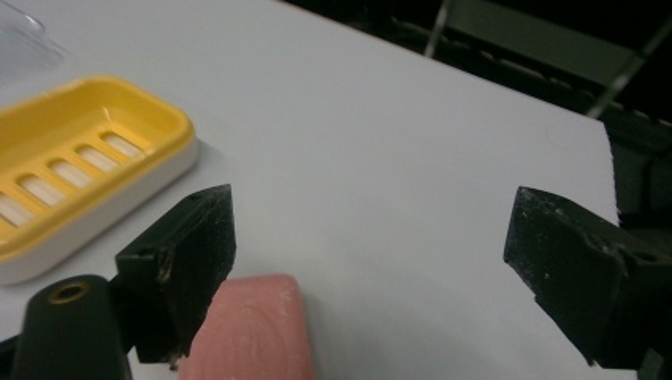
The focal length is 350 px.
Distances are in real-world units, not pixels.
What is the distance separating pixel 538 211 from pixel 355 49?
1.202ft

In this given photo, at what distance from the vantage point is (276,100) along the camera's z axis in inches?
12.18

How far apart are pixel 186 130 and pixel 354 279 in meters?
0.136

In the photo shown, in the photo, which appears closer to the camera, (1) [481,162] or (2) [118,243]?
(2) [118,243]

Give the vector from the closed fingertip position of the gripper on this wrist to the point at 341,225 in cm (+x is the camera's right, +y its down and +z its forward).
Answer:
(-0.4, 1.5, 11.4)

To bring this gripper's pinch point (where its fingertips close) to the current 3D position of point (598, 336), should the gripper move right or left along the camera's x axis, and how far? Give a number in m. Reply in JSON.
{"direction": "right", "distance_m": 0.043}

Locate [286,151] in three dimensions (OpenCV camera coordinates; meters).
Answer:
(-0.037, -0.031, 0.265)

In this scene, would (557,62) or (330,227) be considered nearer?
(330,227)

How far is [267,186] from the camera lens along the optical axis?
0.785 feet

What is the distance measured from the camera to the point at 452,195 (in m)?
0.263

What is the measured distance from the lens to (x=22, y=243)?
5.88 inches

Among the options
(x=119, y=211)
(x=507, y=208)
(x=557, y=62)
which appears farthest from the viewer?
(x=557, y=62)

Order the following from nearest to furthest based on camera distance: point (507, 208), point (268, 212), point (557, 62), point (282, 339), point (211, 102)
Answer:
1. point (282, 339)
2. point (268, 212)
3. point (507, 208)
4. point (211, 102)
5. point (557, 62)

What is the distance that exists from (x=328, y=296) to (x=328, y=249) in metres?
0.031

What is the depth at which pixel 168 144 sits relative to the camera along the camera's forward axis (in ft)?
0.661

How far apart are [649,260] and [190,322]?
0.088 meters

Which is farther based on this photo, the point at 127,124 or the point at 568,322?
the point at 127,124

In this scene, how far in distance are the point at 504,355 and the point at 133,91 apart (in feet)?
0.914

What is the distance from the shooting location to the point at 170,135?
206 mm

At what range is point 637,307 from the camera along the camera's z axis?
6.3cm

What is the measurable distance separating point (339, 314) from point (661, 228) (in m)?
1.657

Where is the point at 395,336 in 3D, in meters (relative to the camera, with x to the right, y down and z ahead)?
(0.032, 0.078, 0.183)

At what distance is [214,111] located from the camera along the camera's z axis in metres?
0.285

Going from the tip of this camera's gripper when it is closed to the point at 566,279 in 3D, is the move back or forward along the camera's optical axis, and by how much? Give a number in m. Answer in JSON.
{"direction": "back", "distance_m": 0.038}

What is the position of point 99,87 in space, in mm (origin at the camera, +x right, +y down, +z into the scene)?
(-160, -70, 231)

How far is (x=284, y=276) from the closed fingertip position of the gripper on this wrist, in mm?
72

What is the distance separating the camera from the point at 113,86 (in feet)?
0.761
